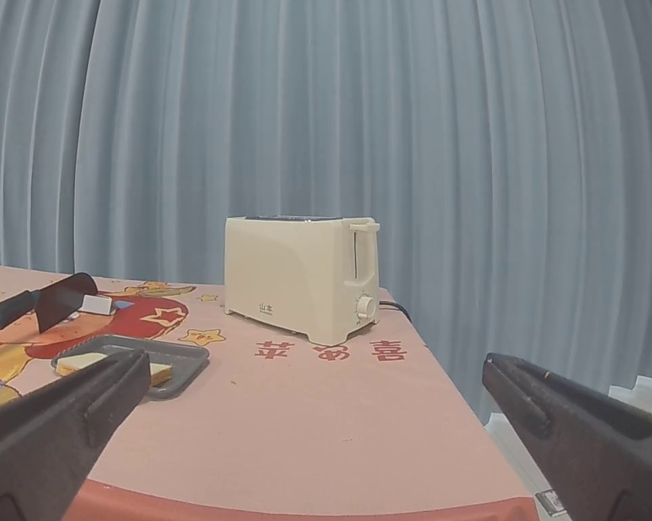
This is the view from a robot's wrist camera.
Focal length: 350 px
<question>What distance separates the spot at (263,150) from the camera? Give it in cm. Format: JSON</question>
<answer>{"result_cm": 119.9}</answer>
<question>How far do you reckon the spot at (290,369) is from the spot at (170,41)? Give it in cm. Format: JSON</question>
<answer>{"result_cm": 135.6}</answer>
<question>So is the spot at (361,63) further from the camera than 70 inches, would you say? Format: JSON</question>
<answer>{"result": false}</answer>
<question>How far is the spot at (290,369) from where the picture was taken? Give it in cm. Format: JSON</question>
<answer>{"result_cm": 39.5}</answer>
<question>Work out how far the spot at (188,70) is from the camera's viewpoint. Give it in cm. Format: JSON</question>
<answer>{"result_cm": 113.6}</answer>
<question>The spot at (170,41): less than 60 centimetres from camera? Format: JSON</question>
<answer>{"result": false}</answer>
